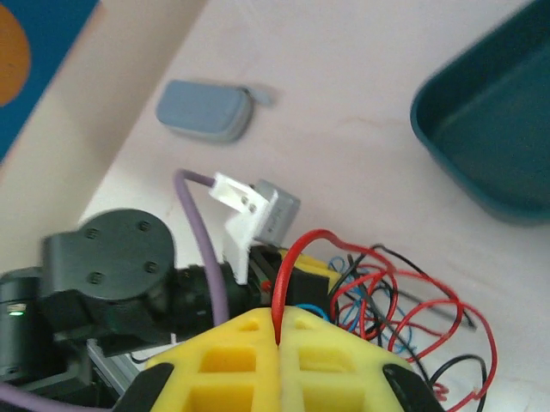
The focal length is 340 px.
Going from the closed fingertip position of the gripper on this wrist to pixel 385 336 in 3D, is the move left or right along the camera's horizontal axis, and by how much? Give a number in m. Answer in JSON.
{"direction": "right", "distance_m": 0.101}

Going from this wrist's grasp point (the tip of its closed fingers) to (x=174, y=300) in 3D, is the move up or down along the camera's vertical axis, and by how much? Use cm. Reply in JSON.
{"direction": "down", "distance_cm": 2.9}

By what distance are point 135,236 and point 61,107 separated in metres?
0.525

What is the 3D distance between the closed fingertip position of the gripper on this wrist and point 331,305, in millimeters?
197

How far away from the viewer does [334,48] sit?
463mm

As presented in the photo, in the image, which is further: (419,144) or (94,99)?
(94,99)

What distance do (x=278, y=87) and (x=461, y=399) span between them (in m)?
0.420

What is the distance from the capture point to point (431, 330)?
0.300 metres

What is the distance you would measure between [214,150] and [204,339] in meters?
0.454

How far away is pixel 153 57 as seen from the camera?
0.679 meters

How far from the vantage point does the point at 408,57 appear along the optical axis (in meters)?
0.403

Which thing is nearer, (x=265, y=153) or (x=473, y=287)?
(x=473, y=287)

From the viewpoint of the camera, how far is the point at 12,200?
572 mm

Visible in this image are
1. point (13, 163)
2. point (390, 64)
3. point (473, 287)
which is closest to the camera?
point (473, 287)

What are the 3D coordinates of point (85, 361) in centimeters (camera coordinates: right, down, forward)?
(-12.3, 10.2, 22.0)

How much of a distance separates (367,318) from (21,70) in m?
0.614

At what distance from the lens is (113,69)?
2.058 feet

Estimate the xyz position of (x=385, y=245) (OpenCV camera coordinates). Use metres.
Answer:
(0.114, 0.040, 0.344)

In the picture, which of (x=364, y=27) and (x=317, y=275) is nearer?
(x=317, y=275)

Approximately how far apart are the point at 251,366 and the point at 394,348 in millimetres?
280

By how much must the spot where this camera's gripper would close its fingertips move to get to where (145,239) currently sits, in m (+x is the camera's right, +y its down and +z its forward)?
(-0.073, -0.015, 0.096)

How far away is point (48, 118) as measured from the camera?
22.56 inches

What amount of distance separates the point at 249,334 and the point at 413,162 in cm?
33.1

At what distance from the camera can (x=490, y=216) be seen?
12.09 inches

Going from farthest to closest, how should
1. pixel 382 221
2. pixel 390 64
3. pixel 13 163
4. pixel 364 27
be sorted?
pixel 13 163 > pixel 364 27 > pixel 390 64 > pixel 382 221

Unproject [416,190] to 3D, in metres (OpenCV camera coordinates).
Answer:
(0.148, -0.016, 0.348)

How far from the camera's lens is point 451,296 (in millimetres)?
298
